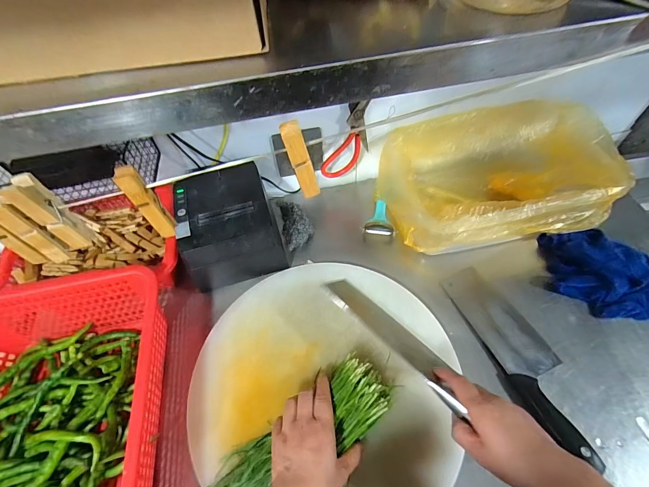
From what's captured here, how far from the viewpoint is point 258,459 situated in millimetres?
389

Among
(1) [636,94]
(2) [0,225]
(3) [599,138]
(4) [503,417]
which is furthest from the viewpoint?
(1) [636,94]

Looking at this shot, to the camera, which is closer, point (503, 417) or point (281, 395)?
point (503, 417)

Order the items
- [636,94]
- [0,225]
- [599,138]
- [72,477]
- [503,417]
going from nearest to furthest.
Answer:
[0,225]
[503,417]
[72,477]
[599,138]
[636,94]

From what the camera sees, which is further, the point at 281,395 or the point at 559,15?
the point at 281,395

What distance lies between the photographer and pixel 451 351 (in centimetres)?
45.4

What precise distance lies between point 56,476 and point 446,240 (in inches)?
23.51

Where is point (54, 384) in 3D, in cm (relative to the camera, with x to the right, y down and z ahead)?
(-36.5, 19.0, 43.6)

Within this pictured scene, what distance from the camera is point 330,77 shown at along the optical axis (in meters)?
0.19

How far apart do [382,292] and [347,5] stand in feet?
1.25

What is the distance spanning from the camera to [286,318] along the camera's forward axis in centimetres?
49.0

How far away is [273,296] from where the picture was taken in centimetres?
50.6

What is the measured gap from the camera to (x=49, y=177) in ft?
1.61

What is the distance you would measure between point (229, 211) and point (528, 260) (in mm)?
500

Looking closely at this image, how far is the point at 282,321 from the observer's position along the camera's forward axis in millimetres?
487

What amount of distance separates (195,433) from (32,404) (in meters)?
0.22

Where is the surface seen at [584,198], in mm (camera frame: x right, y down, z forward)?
(385, -66, 478)

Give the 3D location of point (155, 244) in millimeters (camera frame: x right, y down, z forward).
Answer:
(-298, 3, 567)

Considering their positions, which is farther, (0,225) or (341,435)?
(341,435)

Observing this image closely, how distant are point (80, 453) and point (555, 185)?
0.83 meters

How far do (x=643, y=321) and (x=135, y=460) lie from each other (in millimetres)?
694

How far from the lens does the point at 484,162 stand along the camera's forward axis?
61.2cm

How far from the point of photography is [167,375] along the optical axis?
18.82 inches
